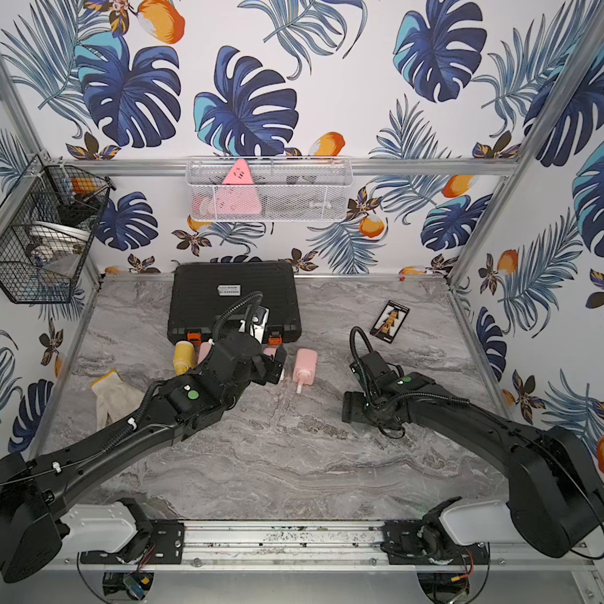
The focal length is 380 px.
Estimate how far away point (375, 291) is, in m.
1.208
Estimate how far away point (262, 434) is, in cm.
91.1
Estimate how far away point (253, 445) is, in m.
0.893
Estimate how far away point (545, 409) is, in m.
0.875
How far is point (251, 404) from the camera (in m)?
0.959
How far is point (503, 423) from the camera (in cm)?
50.3
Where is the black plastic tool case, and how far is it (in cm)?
(200, 291), 110.9 cm
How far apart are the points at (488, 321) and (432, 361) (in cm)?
23.1
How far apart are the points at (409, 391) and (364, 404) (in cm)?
18.1
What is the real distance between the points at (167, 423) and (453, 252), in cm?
109.3
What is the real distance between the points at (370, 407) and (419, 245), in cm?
66.4
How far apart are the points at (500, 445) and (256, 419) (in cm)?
56.1
